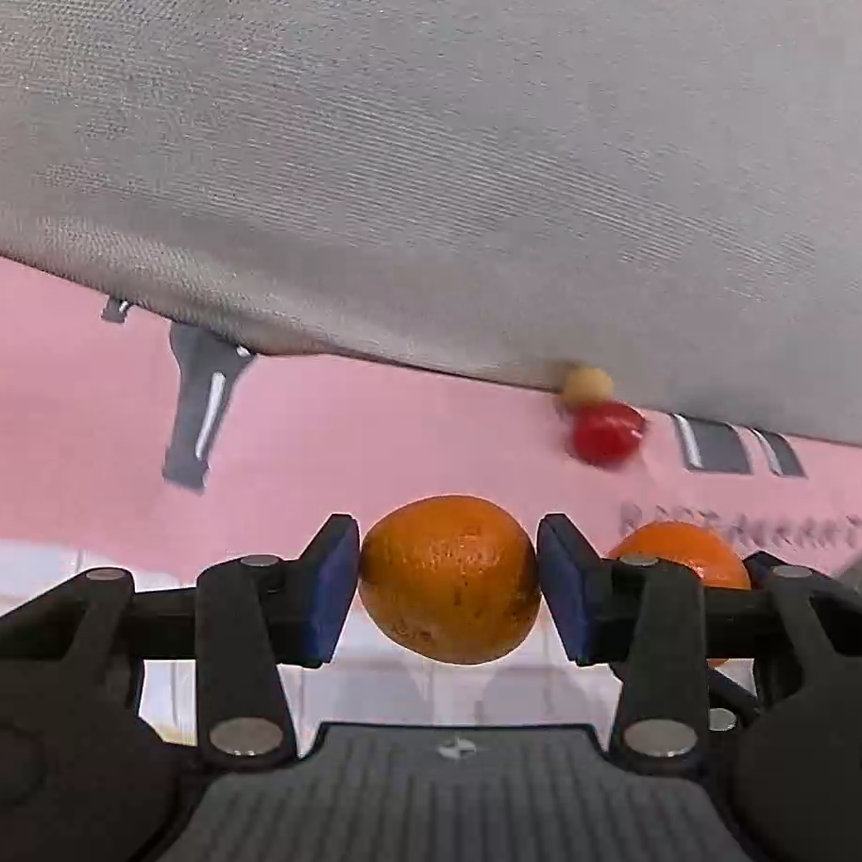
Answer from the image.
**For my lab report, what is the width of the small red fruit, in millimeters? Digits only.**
36

